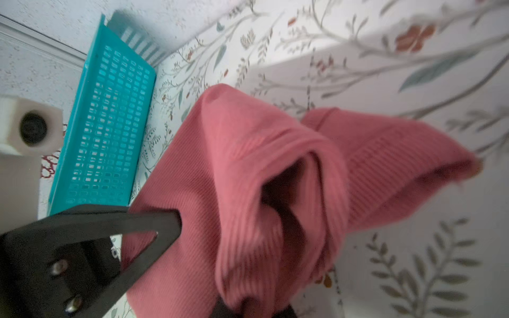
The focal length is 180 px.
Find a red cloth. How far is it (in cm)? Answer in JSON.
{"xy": [250, 250], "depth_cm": 7.1}
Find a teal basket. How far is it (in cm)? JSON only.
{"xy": [98, 161], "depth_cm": 30.2}
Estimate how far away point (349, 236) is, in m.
0.101
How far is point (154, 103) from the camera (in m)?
0.362
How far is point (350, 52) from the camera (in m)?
0.119
